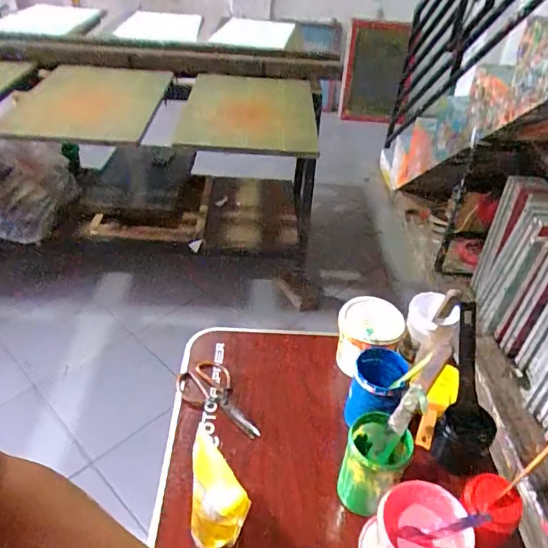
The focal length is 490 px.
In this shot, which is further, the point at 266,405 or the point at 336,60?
the point at 336,60

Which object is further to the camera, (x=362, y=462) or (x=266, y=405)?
(x=266, y=405)

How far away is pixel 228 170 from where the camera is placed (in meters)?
2.56

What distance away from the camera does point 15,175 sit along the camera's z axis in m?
2.02

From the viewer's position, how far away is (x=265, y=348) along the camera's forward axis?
1.07 m

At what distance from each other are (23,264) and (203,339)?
1.34 meters

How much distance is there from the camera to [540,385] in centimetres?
168.2

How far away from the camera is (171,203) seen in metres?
2.28

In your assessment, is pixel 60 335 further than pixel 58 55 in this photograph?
Yes

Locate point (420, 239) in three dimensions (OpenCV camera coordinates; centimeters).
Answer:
(81.2, -19.1, 272.1)

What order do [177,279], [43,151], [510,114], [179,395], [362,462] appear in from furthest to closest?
1. [177,279]
2. [43,151]
3. [510,114]
4. [179,395]
5. [362,462]

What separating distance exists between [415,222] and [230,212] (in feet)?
3.63

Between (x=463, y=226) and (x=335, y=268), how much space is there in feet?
2.16

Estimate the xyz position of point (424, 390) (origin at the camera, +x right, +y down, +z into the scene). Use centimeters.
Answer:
(22.6, 17.5, 73.9)

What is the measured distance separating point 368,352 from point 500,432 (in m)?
1.04

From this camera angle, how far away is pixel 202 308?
88.39 inches

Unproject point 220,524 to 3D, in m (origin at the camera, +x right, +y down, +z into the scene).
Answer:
(-0.075, 0.352, 0.692)

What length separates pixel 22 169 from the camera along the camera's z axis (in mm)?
2025

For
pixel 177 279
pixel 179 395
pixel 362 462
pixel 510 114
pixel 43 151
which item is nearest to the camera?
pixel 362 462

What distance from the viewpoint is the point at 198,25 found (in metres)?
2.44

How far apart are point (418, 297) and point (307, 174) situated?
1.38 metres

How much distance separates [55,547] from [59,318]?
1.83m

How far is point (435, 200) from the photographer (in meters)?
2.60
